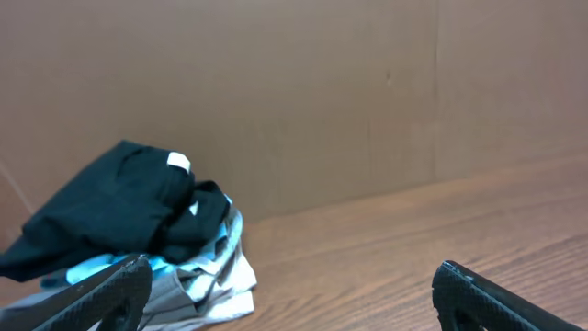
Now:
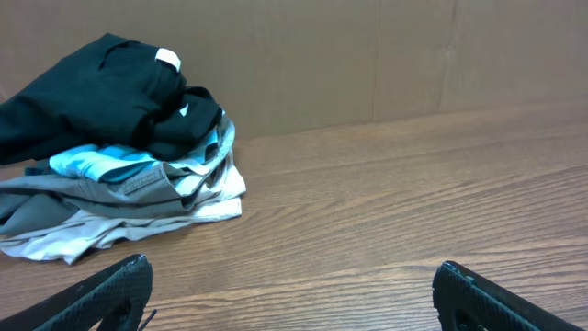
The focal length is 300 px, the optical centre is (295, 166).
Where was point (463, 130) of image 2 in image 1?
[462, 198]
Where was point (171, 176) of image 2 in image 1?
[183, 278]
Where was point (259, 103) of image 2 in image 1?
[263, 187]
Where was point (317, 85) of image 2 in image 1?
[317, 166]
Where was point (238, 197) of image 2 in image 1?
[249, 290]
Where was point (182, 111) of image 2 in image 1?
[192, 209]
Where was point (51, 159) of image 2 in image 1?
[69, 273]
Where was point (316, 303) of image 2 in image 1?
out of view
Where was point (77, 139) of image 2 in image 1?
[95, 251]
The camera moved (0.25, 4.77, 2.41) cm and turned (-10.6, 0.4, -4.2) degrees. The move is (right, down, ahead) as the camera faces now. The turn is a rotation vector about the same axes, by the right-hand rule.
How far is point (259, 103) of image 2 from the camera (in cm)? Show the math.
Same point in image 1: (263, 187)
Lens distortion: small
With the camera's turn undone = (263, 187) rotated by (10.6, -0.4, 4.2) degrees = (261, 129)
Parallax in y = 129 - 103 = 26 px
Pixels from centre = 129 - 166 = -37 px
Depth = (focal length * move down - pixels from centre * move ahead) / parallax = (300 * 4.77 - (-37) * 2.41) / 26 = (1431 - (-89.17)) / 26 = 1520.17 / 26 = 58.5 cm
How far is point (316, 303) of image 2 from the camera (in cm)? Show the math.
Same point in image 1: out of view, so can't triangulate
Estimated depth ≈ 27.5 cm
